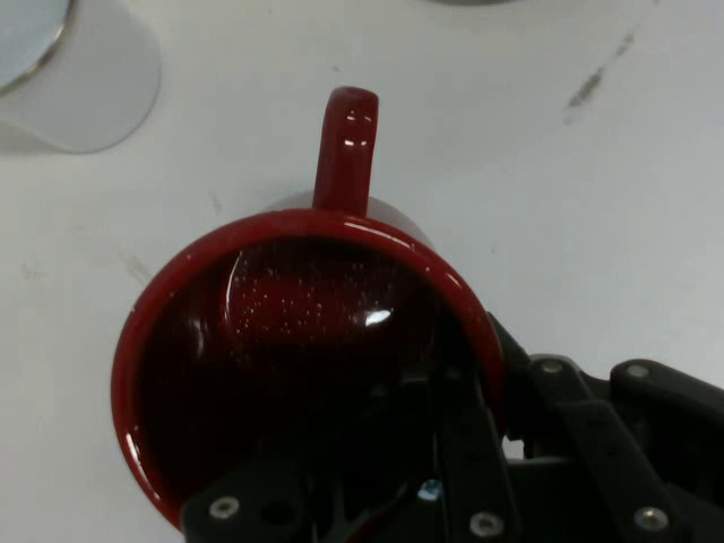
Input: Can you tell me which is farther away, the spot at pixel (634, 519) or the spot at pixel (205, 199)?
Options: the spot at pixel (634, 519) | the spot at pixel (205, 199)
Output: the spot at pixel (205, 199)
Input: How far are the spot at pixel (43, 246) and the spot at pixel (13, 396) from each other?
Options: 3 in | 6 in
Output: 3 in
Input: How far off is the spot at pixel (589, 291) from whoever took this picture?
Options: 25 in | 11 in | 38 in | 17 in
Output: 11 in
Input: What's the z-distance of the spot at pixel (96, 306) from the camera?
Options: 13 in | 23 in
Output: 13 in
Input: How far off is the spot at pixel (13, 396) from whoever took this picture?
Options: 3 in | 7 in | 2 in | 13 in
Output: 13 in
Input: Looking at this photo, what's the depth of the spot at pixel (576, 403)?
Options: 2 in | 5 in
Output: 5 in
